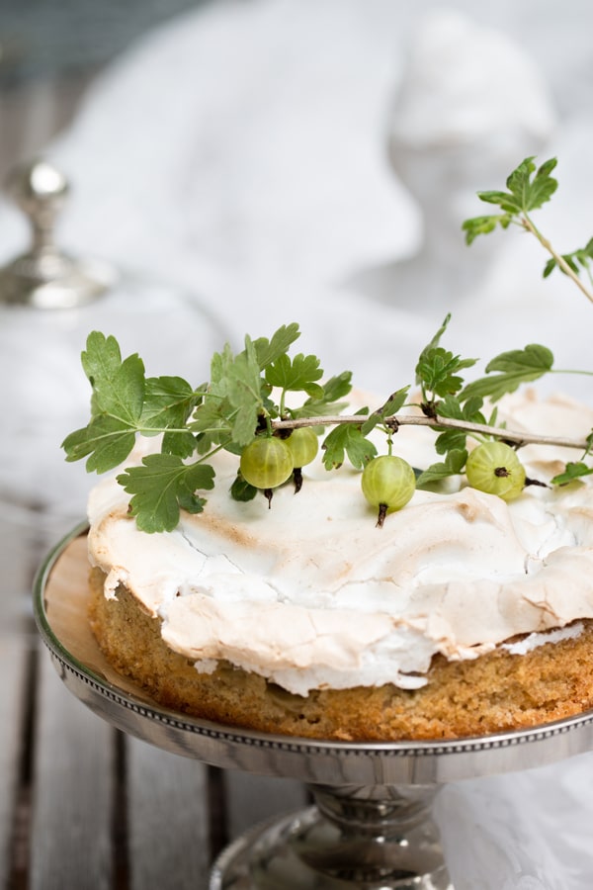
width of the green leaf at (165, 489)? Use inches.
approx. 1.2 in
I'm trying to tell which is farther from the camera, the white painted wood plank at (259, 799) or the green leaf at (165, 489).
the white painted wood plank
